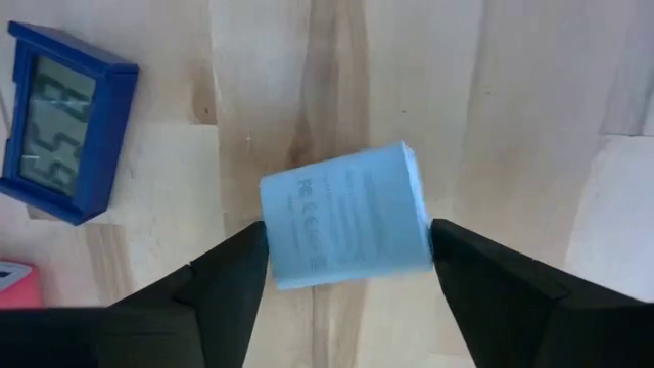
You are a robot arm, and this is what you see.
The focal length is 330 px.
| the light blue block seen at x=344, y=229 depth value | 97 mm |
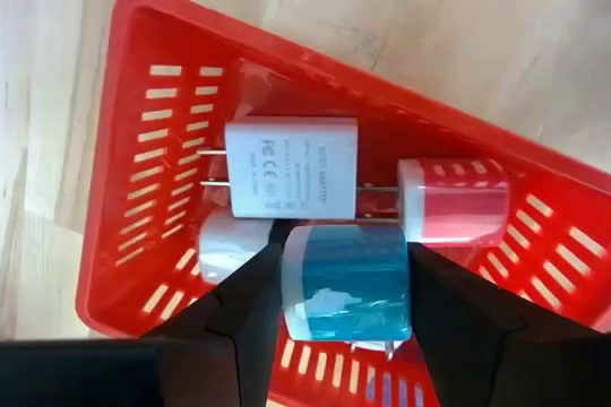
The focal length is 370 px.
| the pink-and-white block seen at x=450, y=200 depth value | 122 mm |
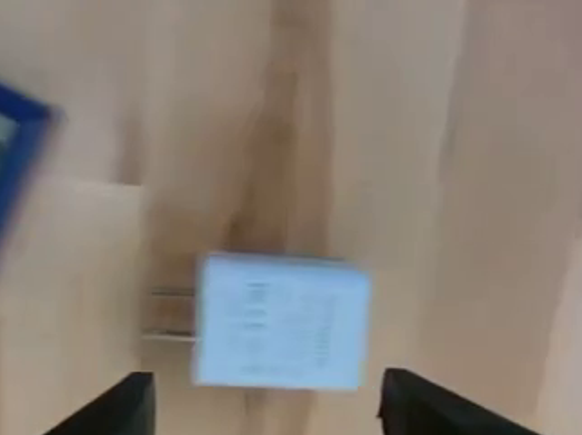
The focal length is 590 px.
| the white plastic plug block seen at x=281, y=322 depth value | 170 mm |
